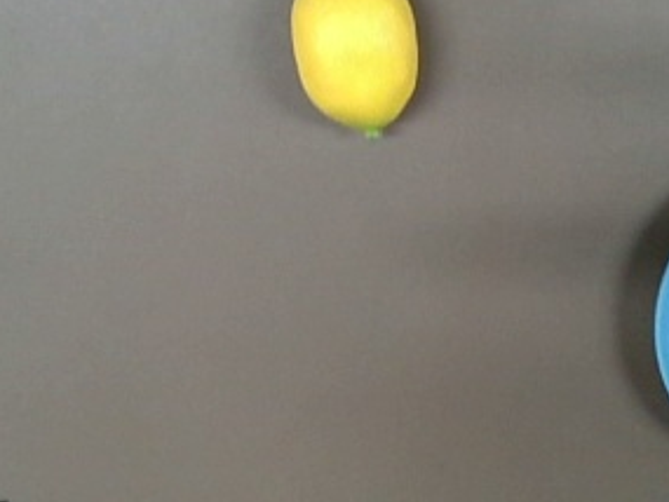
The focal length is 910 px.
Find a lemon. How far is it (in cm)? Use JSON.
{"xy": [348, 15], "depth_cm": 44.0}
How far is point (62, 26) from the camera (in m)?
0.506
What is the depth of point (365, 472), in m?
0.557
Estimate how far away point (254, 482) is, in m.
0.562
